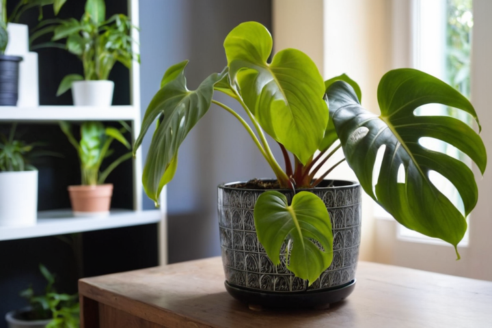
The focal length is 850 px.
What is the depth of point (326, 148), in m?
1.281
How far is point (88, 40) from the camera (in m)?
1.668
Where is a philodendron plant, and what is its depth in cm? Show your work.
Position in the image: (313, 139)
Endpoints: (152, 101), (475, 183)
Size in pixels = √((475 - 152)² + (183 - 101)²) = 333 px
Real size ≈ 44.6 cm
Depth = focal length · real size / size in pixels = 850 · 44.6 / 333 = 113.8 cm
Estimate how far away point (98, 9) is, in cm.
167.1
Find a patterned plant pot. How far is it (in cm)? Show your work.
Position in the image: (278, 279)
Endpoints: (222, 254), (359, 244)
Size in pixels = √((359 - 222)² + (254 - 244)²) = 137 px
Real size ≈ 19.9 cm
Depth = focal length · real size / size in pixels = 850 · 19.9 / 137 = 123.5 cm
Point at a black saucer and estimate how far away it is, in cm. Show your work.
Position in the image: (291, 297)
Endpoints: (234, 297), (351, 292)
Size in pixels = √((351 - 234)² + (297 - 292)²) = 117 px
Real size ≈ 17.0 cm
Depth = focal length · real size / size in pixels = 850 · 17.0 / 117 = 123.5 cm
